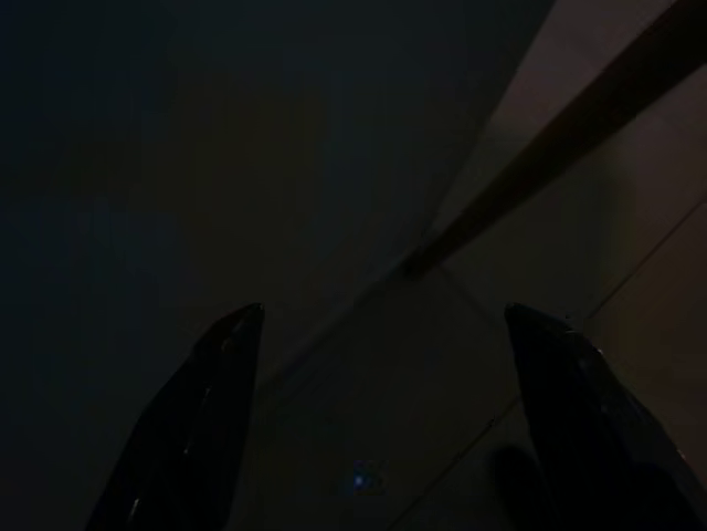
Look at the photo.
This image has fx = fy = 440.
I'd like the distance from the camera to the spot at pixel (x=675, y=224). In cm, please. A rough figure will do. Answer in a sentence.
The distance between the lens and the spot at pixel (x=675, y=224) is 77 cm.
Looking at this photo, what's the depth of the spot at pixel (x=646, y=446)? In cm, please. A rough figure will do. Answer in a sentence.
The spot at pixel (x=646, y=446) sits 6 cm from the camera.
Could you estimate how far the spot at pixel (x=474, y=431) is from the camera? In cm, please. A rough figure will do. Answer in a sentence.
The estimated depth of the spot at pixel (x=474, y=431) from the camera is 63 cm.
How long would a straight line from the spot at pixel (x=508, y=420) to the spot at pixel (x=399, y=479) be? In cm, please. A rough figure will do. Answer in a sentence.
A string stretched from the spot at pixel (x=508, y=420) to the spot at pixel (x=399, y=479) would measure 18 cm.
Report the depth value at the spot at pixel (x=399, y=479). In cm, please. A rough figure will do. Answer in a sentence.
The spot at pixel (x=399, y=479) lies at roughly 61 cm from the camera.
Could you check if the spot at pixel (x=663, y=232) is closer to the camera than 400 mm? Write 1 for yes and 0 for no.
0
